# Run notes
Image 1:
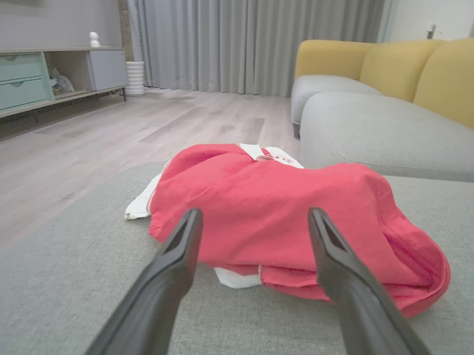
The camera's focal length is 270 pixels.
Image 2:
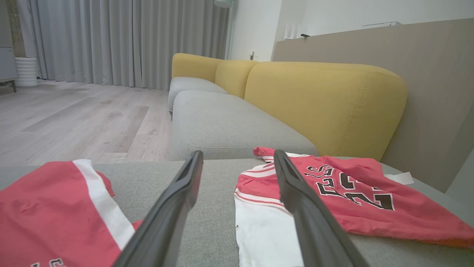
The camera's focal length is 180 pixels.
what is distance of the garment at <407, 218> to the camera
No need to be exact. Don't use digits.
Two hundred seventy-eight millimetres
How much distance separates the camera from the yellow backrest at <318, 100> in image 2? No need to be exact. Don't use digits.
Eight hundred five millimetres
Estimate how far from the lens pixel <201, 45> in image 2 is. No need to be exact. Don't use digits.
Three thousand two hundred fourteen millimetres
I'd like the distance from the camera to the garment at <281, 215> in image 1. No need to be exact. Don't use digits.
One hundred eighty-eight millimetres
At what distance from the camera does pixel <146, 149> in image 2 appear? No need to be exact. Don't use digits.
One thousand one hundred fifty millimetres
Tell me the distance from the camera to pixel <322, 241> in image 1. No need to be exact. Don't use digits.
Eighty-seven millimetres
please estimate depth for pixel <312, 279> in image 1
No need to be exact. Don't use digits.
One hundred seventy-six millimetres
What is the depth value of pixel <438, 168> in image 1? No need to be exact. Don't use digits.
Five hundred seventy-three millimetres
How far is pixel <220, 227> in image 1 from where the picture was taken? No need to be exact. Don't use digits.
One hundred ninety-three millimetres
